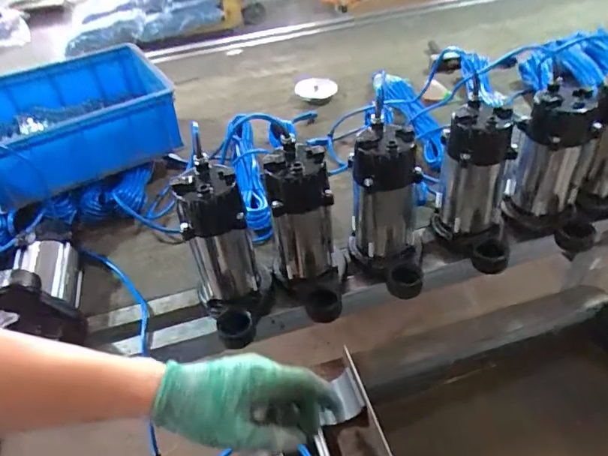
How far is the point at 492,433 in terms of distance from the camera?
73.1 centimetres

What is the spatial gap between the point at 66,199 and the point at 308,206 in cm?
56.1

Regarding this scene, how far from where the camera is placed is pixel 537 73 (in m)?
1.23

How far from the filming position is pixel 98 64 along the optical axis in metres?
1.14

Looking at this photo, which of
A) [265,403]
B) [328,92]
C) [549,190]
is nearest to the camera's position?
[265,403]

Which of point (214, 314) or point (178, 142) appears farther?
point (178, 142)

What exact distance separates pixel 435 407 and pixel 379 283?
0.729 ft

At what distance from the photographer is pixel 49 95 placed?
1.10 metres

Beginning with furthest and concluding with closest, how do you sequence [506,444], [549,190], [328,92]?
[328,92]
[549,190]
[506,444]

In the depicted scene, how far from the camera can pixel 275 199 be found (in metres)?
0.67

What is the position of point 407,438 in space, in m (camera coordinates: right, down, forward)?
(0.169, 0.342, 0.761)

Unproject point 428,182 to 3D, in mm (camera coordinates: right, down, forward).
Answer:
(246, -89, 922)

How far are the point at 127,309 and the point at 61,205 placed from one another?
1.015 ft

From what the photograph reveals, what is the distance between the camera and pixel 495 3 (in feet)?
5.22

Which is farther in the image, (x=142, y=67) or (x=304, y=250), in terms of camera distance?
(x=142, y=67)

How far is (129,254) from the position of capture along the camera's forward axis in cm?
95.0

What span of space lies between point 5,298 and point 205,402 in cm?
40.6

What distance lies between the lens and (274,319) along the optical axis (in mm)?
745

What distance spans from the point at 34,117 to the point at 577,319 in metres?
1.18

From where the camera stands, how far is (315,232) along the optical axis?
2.357ft

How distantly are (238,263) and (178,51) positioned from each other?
1.19 meters

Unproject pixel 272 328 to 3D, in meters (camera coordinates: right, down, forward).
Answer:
(-0.050, 0.163, 0.756)

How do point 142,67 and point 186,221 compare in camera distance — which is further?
point 142,67
